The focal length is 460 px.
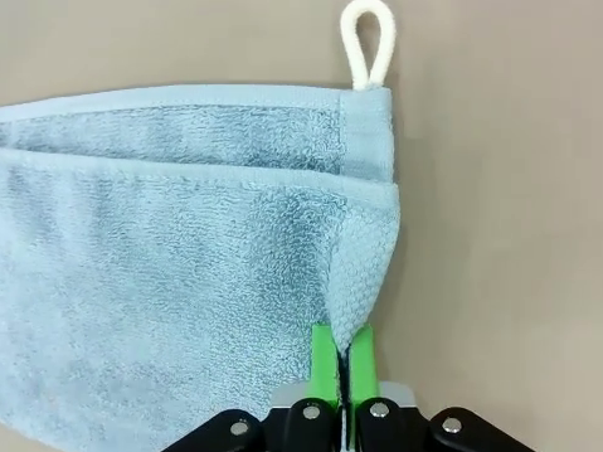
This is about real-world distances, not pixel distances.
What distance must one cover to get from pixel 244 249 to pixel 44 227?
9.4 cm

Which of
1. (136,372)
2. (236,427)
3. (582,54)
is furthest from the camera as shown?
(136,372)

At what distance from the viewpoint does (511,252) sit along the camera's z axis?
0.509 feet

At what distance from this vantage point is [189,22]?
0.513ft

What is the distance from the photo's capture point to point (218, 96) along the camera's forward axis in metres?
0.156

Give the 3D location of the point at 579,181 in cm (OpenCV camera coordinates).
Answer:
(10.1, -1.6, 14.5)

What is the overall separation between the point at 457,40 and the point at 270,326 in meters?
0.119

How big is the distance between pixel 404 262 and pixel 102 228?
115 millimetres

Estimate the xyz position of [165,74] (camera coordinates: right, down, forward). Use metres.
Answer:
(-0.052, -0.057, 0.162)

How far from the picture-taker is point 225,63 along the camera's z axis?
0.517ft

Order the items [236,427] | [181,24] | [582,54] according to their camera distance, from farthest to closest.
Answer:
[181,24] → [582,54] → [236,427]

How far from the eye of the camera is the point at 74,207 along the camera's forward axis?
0.552 ft

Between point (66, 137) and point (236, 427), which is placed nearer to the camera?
point (236, 427)

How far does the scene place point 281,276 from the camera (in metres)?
0.152

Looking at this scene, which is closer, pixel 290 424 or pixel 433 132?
pixel 290 424

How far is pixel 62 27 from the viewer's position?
0.541 feet

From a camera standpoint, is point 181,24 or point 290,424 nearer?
point 290,424

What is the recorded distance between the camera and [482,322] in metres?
0.163

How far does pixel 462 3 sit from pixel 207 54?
9.3 cm

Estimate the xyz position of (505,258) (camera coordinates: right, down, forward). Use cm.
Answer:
(7.5, 1.2, 15.6)

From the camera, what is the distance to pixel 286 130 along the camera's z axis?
14.5cm

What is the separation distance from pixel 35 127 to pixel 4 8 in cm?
6.6
